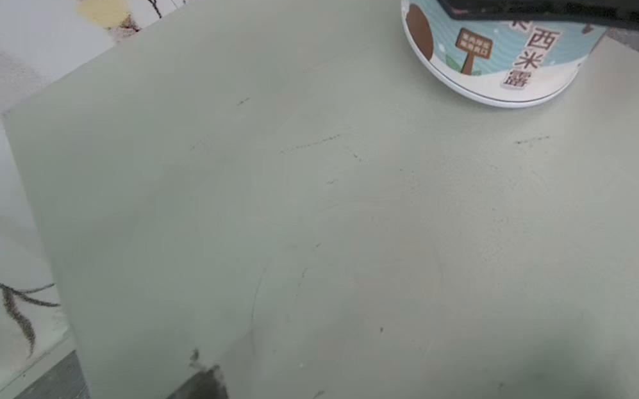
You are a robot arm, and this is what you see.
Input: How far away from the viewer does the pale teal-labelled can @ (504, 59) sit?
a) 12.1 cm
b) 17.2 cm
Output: a
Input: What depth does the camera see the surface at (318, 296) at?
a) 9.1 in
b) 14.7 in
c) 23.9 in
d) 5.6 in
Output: d
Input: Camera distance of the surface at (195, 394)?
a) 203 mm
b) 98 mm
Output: b
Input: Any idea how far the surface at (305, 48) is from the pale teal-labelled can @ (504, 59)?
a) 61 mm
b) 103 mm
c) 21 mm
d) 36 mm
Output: b
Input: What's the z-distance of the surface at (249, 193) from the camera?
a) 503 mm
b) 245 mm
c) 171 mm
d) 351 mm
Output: c
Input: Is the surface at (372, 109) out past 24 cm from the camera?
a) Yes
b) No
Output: b
